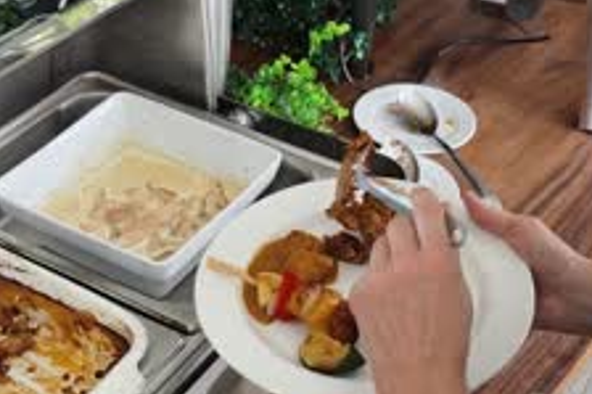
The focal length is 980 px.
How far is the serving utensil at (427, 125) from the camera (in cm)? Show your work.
Endpoints: (391, 104), (497, 202)
Actual size ~ 21.7 cm
Size in pixels = sqrt((497 - 391)**2 + (202 - 104)**2) = 144 px
Depth = focal length * actual size / size in pixels = 980 * 21.7 / 144 = 147.7 cm
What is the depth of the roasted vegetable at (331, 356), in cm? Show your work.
Endpoints: (300, 344), (360, 368)
Actual size ~ 5.8 cm
Size in pixels = sqrt((360 - 300)**2 + (368 - 344)**2) = 65 px
Depth = focal length * actual size / size in pixels = 980 * 5.8 / 65 = 87.4 cm
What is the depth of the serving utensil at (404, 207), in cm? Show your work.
Endpoints: (352, 176), (465, 234)
Actual size ~ 12.7 cm
Size in pixels = sqrt((465 - 352)**2 + (234 - 176)**2) = 127 px
Depth = focal length * actual size / size in pixels = 980 * 12.7 / 127 = 98.0 cm
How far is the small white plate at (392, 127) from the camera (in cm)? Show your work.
Endpoints: (355, 101), (477, 131)
Actual size ~ 19.3 cm
Size in pixels = sqrt((477 - 355)**2 + (131 - 101)**2) = 126 px
Depth = focal length * actual size / size in pixels = 980 * 19.3 / 126 = 150.1 cm
